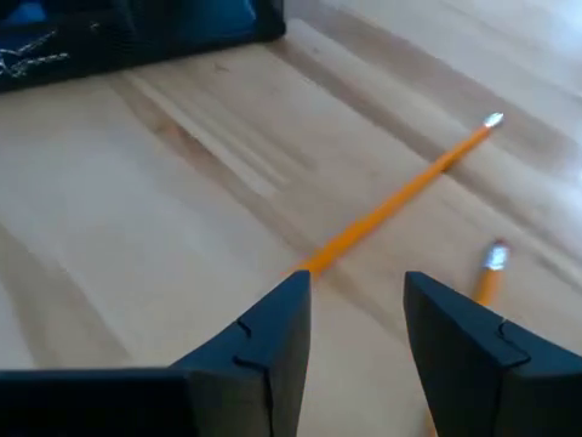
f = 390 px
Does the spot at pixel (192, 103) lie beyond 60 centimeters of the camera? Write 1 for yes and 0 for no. 0
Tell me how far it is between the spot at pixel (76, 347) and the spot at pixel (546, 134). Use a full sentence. The spot at pixel (76, 347) and the spot at pixel (546, 134) are 28 centimeters apart.
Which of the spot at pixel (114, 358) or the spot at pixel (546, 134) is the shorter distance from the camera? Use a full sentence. Of the two, the spot at pixel (114, 358) and the spot at pixel (546, 134), the one nearest the camera is the spot at pixel (114, 358).
